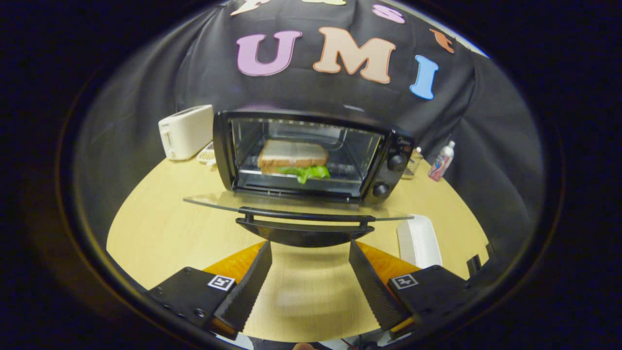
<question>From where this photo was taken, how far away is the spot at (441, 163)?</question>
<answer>Looks like 46.7 cm.</answer>
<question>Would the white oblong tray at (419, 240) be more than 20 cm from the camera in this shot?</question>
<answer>Yes.</answer>
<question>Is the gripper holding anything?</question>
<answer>No, the gripper's jaws are open and empty.</answer>
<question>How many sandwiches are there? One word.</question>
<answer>One</answer>
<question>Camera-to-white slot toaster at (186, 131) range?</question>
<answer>The camera is 32.4 cm from the white slot toaster at (186, 131).</answer>
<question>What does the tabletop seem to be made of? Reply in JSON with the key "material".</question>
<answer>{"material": "wood"}</answer>
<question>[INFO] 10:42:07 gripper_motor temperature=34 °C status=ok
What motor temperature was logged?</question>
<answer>34 °C</answer>
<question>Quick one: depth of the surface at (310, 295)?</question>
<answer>The surface at (310, 295) sits about 17.0 cm away.</answer>
